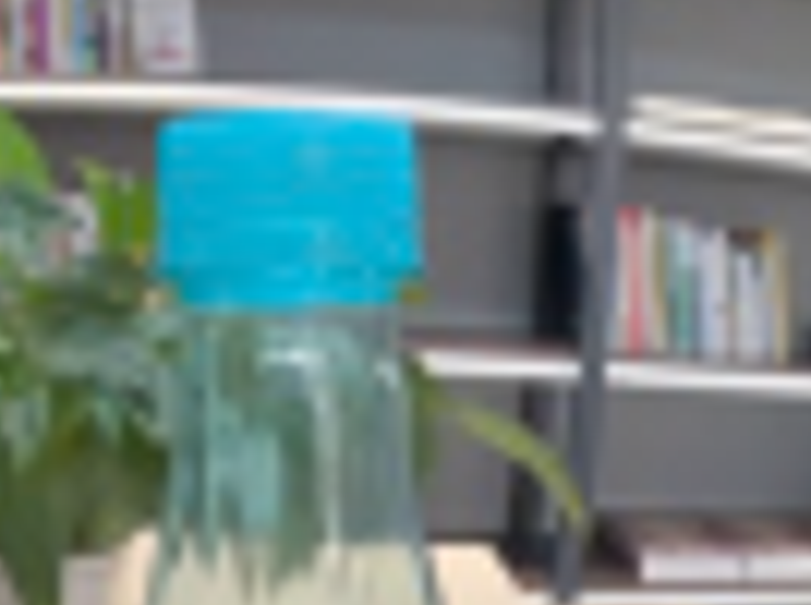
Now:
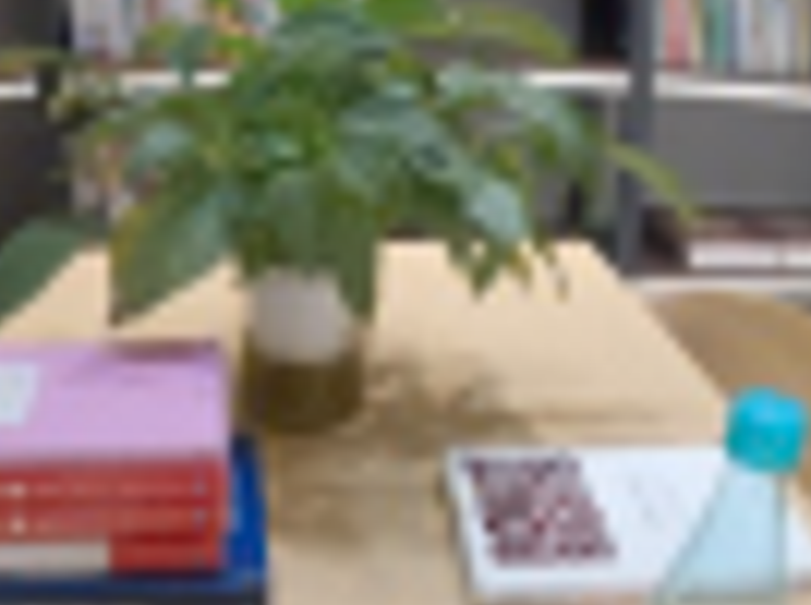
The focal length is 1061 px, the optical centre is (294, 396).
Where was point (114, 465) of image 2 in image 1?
out of view
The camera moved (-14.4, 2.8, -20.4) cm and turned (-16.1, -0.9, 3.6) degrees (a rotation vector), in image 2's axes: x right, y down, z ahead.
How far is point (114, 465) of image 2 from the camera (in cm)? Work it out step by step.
Match in image 1: out of view, so can't triangulate
Estimated depth ≈ 56.4 cm
